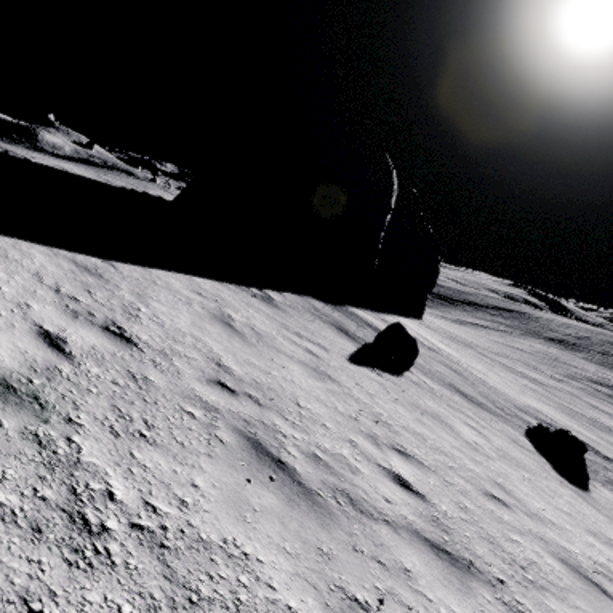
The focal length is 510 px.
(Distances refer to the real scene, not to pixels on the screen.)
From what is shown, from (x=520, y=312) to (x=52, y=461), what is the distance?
283 feet

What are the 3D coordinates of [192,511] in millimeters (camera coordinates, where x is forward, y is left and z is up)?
(3672, 805, -1397)

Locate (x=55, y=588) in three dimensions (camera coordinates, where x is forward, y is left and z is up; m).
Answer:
(2.52, 1.22, -1.34)

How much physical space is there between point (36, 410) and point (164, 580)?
158 cm

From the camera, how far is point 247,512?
159 inches

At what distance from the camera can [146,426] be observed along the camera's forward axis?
437 cm

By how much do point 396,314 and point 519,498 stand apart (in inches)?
817

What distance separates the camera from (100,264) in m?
8.17

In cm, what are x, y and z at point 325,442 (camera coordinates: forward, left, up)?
(622, -19, -154)

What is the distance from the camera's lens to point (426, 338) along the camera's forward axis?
25.0 metres

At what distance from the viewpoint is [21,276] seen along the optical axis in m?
5.90

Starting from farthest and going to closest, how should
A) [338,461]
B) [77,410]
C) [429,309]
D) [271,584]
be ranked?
[429,309], [338,461], [77,410], [271,584]

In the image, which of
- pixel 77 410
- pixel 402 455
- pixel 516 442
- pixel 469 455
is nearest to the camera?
pixel 77 410

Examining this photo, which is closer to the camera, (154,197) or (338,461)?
(338,461)

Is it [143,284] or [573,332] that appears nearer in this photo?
[143,284]

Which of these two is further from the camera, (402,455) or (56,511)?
(402,455)

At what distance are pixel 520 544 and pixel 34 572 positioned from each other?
18.5ft

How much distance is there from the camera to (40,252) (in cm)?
712

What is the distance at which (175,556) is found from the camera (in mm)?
3183

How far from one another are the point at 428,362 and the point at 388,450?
37.9ft

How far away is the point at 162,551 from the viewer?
3158 millimetres

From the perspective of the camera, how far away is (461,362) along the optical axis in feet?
77.4

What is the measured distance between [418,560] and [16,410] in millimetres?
3541
